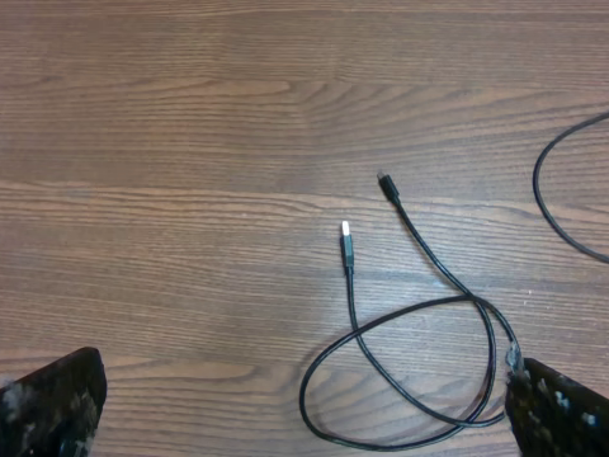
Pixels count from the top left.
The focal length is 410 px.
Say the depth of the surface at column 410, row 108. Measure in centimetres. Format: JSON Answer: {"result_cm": 41.6}
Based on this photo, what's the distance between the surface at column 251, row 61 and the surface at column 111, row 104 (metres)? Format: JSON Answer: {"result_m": 0.156}
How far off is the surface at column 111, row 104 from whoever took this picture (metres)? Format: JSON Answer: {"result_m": 0.440}
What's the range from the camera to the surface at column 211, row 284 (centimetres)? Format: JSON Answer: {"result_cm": 38.8}
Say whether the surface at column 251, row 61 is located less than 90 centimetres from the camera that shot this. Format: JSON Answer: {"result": true}
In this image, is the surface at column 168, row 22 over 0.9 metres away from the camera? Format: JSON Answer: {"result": false}
